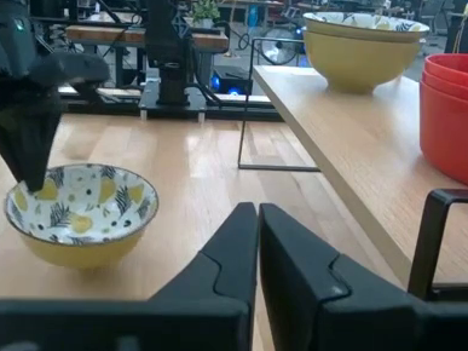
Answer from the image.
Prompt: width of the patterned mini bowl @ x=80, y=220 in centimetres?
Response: 11.5 cm.

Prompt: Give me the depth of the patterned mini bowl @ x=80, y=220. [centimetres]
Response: 36.3 cm.

